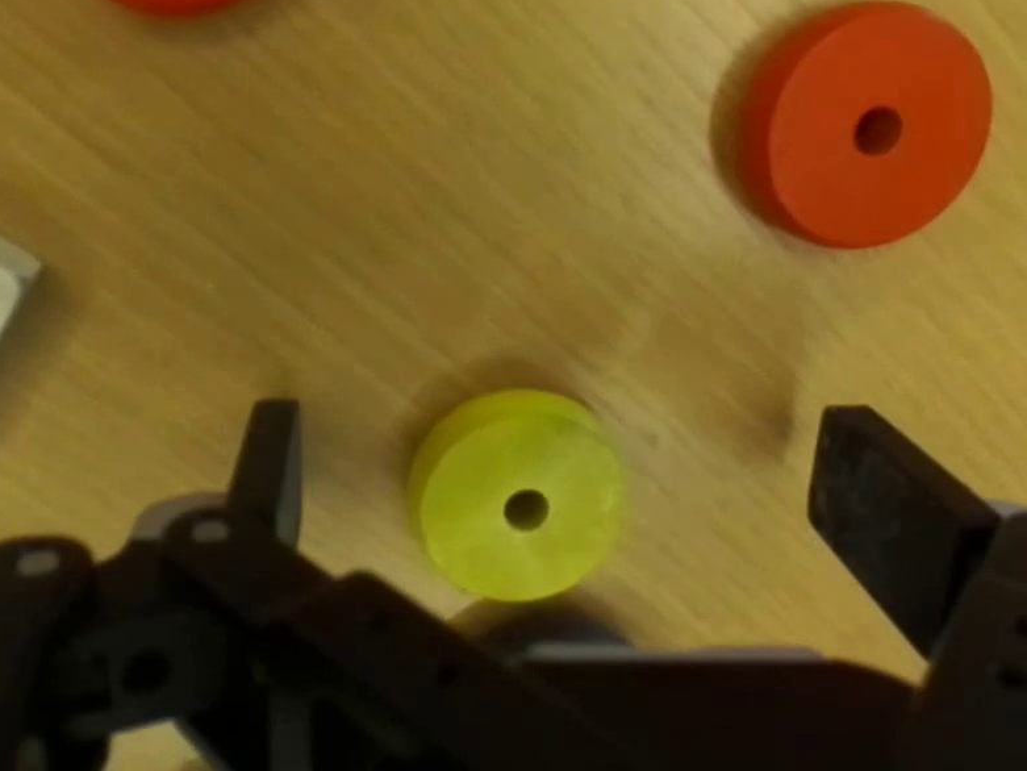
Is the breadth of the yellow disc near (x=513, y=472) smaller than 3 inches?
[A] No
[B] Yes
B
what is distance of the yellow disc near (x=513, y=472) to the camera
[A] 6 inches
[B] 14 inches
A
